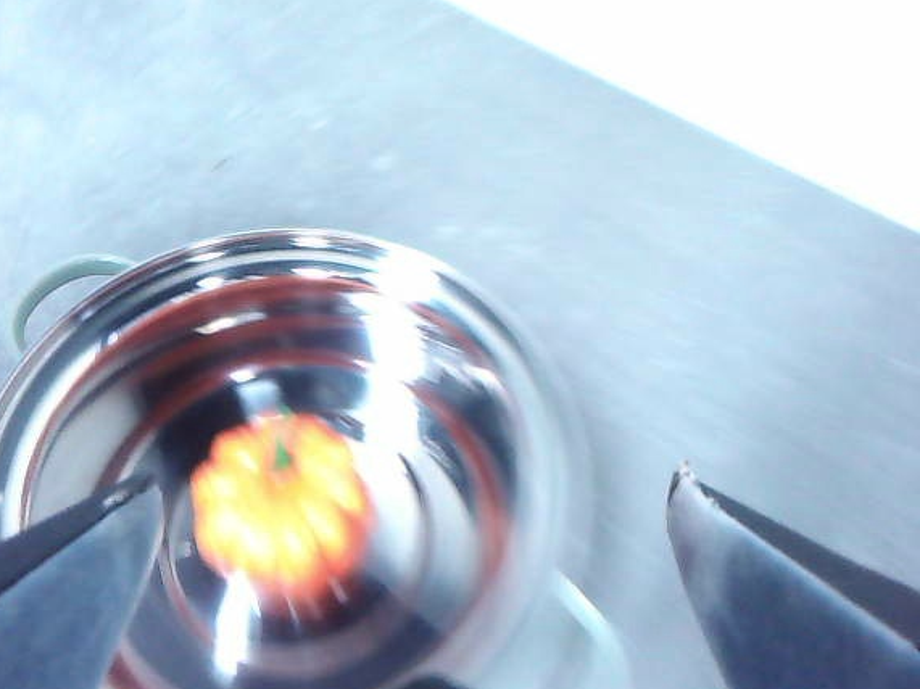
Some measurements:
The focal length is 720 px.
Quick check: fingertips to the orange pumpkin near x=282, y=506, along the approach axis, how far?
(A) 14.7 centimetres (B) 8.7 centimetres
(A)
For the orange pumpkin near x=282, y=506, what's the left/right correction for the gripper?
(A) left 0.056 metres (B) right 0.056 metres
(A)
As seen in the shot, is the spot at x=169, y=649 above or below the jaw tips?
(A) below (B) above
(A)
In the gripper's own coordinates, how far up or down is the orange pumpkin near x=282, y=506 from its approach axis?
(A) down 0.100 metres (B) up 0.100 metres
(A)
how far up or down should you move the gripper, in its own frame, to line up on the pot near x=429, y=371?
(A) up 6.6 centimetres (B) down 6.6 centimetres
(B)
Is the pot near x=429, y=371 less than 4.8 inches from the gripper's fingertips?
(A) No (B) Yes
(A)
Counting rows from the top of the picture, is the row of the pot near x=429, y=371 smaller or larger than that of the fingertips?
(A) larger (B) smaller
(B)
